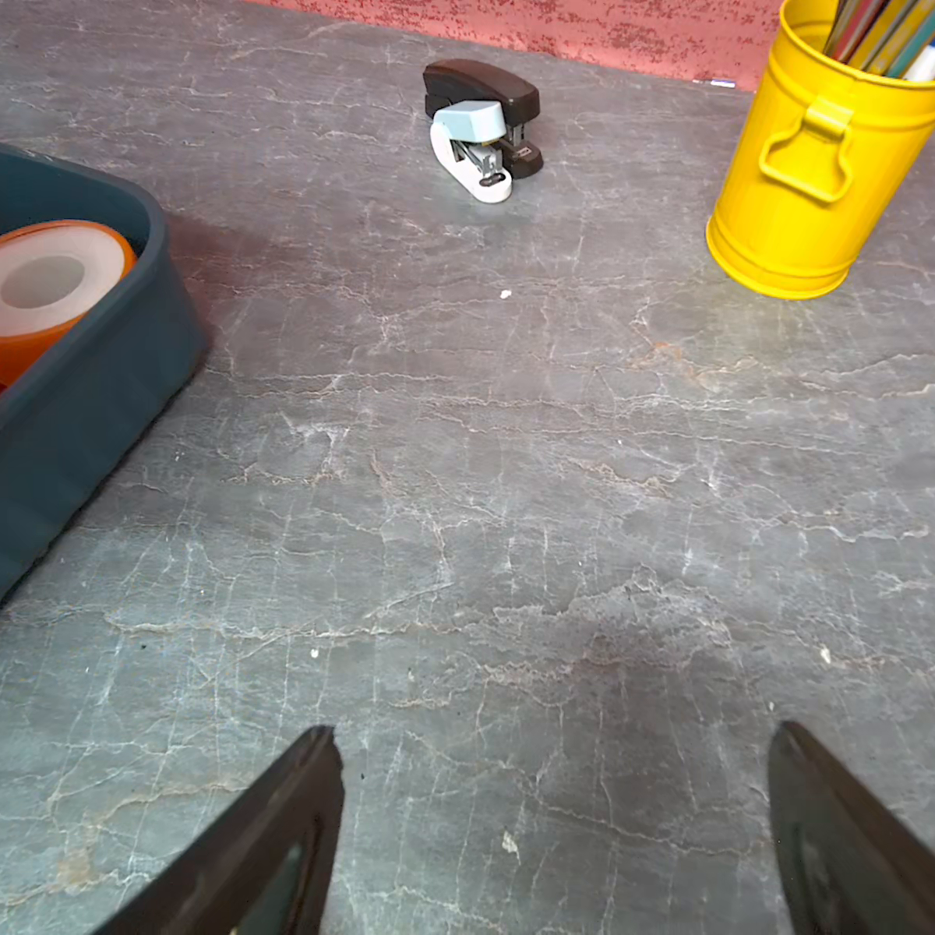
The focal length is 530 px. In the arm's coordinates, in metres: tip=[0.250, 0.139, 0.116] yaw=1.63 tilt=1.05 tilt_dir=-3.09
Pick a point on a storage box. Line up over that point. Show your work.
Storage box: pixel (12, 485)
Spot straight below the gripper: (540, 794)
Error right in the picture ≈ -0.189 m
Error up in the picture ≈ 0.082 m
Picture right, in the arm's axes = (cos(yaw), sin(yaw)) = (cos(1.63), sin(1.63)) = (-0.059, 0.998)
Picture up, in the arm's axes = (-sin(yaw), cos(yaw)) = (-0.998, -0.059)
Move = error right × picture right + error up × picture up = -0.189 × (-0.059, 0.998) + 0.082 × (-0.998, -0.059) = (-0.071, -0.193) m
Goal = tip + move = (0.250, 0.139) + (-0.071, -0.193) = (0.179, -0.054) m
Length of the move = √((-0.071)² + (-0.193)²) = 0.206 m
Lined up to begin with (within 0.02 m)? 0.206 ≥ 0.02, so no
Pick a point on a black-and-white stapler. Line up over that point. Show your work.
Black-and-white stapler: pixel (502, 85)
Spot straight below the gripper: (540, 794)
Error right in the picture ≈ -0.032 m
Error up in the picture ≈ 0.361 m
Picture right, in the arm's axes = (cos(yaw), sin(yaw)) = (cos(1.63), sin(1.63)) = (-0.059, 0.998)
Picture up, in the arm's axes = (-sin(yaw), cos(yaw)) = (-0.998, -0.059)
Move = error right × picture right + error up × picture up = -0.032 × (-0.059, 0.998) + 0.361 × (-0.998, -0.059) = (-0.358, -0.053) m
Goal = tip + move = (0.250, 0.139) + (-0.358, -0.053) = (-0.108, 0.086) m
Length of the move = √((-0.358)² + (-0.053)²) = 0.362 m
Lined up to begin with (within 0.02 m)? 0.362 ≥ 0.02, so no
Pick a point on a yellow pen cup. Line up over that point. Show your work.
Yellow pen cup: pixel (829, 161)
Spot straight below the gripper: (540, 794)
Error right in the picture ≈ 0.134 m
Error up in the picture ≈ 0.242 m
Picture right, in the arm's axes = (cos(yaw), sin(yaw)) = (cos(1.63), sin(1.63)) = (-0.059, 0.998)
Picture up, in the arm's axes = (-sin(yaw), cos(yaw)) = (-0.998, -0.059)
Move = error right × picture right + error up × picture up = 0.134 × (-0.059, 0.998) + 0.242 × (-0.998, -0.059) = (-0.249, 0.119) m
Goal = tip + move = (0.250, 0.139) + (-0.249, 0.119) = (0.001, 0.258) m
Length of the move = √((-0.249)² + 0.119²) = 0.276 m
Lined up to begin with (within 0.02 m)? 0.276 ≥ 0.02, so no
